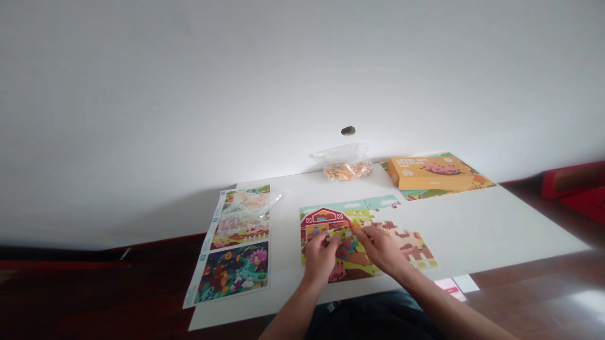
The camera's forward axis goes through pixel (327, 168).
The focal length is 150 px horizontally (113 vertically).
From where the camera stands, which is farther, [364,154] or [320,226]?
[364,154]

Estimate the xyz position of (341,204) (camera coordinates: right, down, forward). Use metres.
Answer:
(0.044, 0.152, 0.464)

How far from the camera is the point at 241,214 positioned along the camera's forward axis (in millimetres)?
413

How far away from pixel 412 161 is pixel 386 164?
0.308ft

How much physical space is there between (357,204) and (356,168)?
0.160 meters

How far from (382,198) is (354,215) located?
0.118 m

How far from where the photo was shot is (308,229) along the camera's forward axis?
1.346 feet

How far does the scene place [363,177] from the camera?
52.4 cm

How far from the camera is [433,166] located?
48.2 centimetres

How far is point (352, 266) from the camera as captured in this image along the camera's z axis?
340mm

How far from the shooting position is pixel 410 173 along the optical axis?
1.536ft

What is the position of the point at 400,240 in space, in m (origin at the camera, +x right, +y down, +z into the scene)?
(0.186, 0.247, 0.375)

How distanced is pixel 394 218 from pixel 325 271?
25.1 centimetres

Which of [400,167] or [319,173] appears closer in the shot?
[400,167]

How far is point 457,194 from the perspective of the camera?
1.520 ft

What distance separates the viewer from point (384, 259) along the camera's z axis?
0.894 feet

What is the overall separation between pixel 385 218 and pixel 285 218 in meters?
0.292

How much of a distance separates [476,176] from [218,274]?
0.842 metres

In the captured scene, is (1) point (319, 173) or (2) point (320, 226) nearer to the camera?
(2) point (320, 226)

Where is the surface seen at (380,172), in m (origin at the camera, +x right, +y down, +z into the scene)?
(0.199, 0.023, 0.553)

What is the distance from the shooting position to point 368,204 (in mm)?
458
